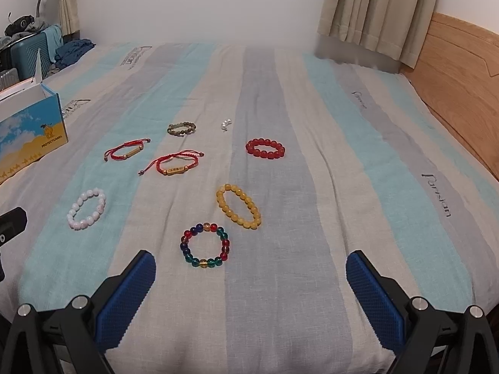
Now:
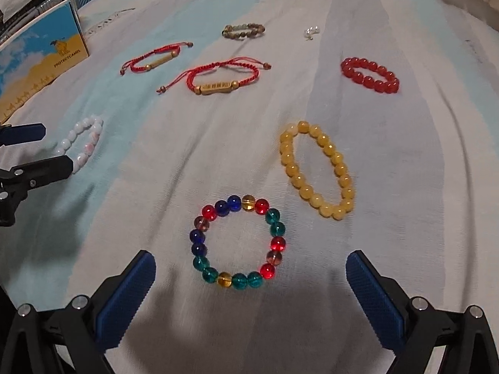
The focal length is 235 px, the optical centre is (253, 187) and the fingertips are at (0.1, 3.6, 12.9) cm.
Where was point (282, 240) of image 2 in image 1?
[227, 241]
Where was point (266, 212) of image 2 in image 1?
[217, 229]
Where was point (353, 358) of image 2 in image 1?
[284, 291]
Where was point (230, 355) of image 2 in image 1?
[216, 301]
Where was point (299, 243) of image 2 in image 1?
[236, 241]
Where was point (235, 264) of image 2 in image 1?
[207, 256]
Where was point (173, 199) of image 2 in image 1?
[166, 232]
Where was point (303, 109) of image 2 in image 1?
[227, 177]
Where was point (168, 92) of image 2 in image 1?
[145, 174]
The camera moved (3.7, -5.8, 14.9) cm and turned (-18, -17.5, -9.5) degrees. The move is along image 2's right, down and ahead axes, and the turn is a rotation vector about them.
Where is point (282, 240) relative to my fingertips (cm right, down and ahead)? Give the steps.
Match in image 1: (227, 241)
Lens distortion: small
Corrected for the turn = (227, 241) rotated by (18, 17.5, 9.5) degrees = (297, 167)
Shift in y = 167 − 240 = -73 px
Pixels from centre = 167 − 187 = -20 px
Depth = (focal length × move down − pixels from centre × move ahead) ÷ shift = (235 × (-5.8) − (-20) × 14.9) ÷ (-73) = (-1363 − (-298)) ÷ (-73) = -1065 ÷ (-73) = 14.6 cm
Right of the camera = (x − centre x) × depth ÷ focal length = (282 − 253) × 14.6 ÷ 235 = 1.8 cm
Down from the camera = (y − centre y) × depth ÷ focal length = (240 − 187) × 14.6 ÷ 235 = 3.3 cm
From the fingertips = (right, down, depth) − fingertips = (1.8, 3.3, 14.6) − (0.1, 3.6, 12.9) = (1.7, -0.3, 1.7) cm
Between the fingers? no
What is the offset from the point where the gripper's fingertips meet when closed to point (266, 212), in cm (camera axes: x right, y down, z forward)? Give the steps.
Match in image 1: (217, 229)
Lens distortion: small
Corrected for the turn = (217, 229) rotated by (18, 17.5, 9.5) degrees = (289, 154)
Shift in y = 154 − 212 = -58 px
Pixels from centre = 154 − 187 = -33 px
Depth = (focal length × move down − pixels from centre × move ahead) ÷ shift = (235 × (-5.8) − (-33) × 14.9) ÷ (-58) = (-1363 − (-491.7)) ÷ (-58) = -871.3 ÷ (-58) = 15.0 cm
Right of the camera = (x − centre x) × depth ÷ focal length = (266 − 253) × 15.0 ÷ 235 = 0.8 cm
Down from the camera = (y − centre y) × depth ÷ focal length = (212 − 187) × 15.0 ÷ 235 = 1.6 cm
From the fingertips = (right, down, depth) − fingertips = (0.8, 1.6, 15.0) − (0.1, 3.6, 12.9) = (0.7, -2.0, 2.1) cm
Between the fingers? no
